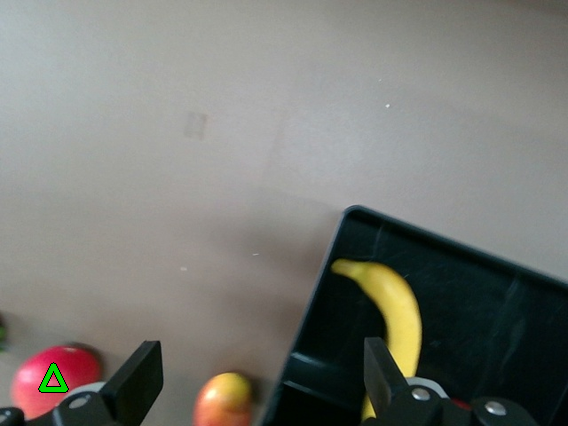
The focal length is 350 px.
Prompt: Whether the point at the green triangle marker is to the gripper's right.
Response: No.

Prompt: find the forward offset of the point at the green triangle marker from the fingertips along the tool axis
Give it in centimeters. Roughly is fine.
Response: 20 cm.

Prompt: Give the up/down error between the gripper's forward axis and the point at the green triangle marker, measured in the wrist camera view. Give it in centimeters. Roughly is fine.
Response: Down by 13 cm.

